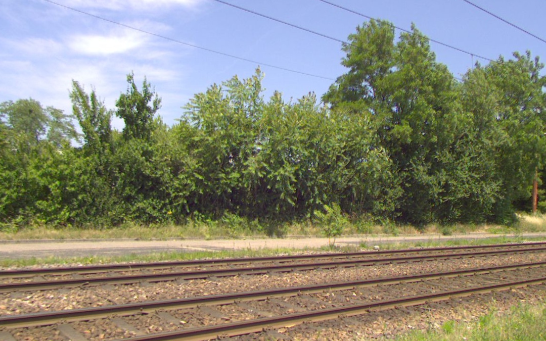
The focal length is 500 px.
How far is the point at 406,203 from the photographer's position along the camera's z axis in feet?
96.2

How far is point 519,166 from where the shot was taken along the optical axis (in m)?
38.8

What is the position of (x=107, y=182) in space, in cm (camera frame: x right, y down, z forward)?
(-598, 41, 1801)

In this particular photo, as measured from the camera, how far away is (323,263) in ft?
37.5

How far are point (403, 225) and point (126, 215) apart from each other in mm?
16971

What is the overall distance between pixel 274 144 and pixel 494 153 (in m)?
19.1

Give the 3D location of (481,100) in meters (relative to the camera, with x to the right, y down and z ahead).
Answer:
(13.06, -4.20, 32.52)

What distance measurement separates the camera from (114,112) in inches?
752

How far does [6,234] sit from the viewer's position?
49.6 feet

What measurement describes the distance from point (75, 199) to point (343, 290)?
11844mm

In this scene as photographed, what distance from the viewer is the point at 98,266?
379 inches

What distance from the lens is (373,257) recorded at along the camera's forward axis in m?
12.6

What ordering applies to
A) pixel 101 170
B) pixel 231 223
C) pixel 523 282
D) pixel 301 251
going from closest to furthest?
1. pixel 523 282
2. pixel 301 251
3. pixel 101 170
4. pixel 231 223

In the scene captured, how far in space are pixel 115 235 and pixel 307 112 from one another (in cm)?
1150

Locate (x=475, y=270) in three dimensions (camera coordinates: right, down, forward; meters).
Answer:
(4.79, 2.27, 11.89)

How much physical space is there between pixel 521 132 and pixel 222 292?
32.3 meters

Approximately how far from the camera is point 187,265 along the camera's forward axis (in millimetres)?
10806

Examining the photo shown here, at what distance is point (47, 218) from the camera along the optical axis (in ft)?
54.8

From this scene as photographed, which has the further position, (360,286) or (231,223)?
(231,223)

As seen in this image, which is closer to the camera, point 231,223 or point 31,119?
point 231,223

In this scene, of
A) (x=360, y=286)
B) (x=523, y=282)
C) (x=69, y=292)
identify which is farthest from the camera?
(x=523, y=282)

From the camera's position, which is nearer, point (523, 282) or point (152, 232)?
point (523, 282)

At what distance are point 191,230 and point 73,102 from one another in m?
6.19
